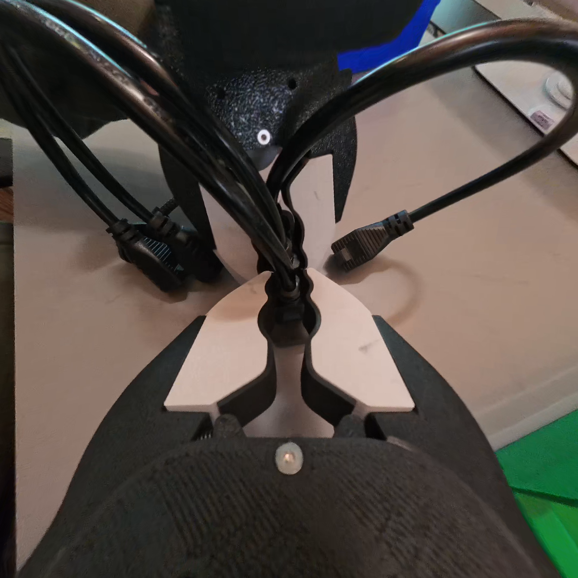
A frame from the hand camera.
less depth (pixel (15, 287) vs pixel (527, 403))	pixel (527, 403)
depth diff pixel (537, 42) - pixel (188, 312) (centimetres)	-15.2
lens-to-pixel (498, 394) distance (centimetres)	18.2
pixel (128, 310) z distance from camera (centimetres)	21.5
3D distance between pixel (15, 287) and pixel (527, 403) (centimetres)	44.2
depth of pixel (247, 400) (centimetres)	6.8
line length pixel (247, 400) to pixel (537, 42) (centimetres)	11.9
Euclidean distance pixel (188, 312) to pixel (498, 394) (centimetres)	25.5
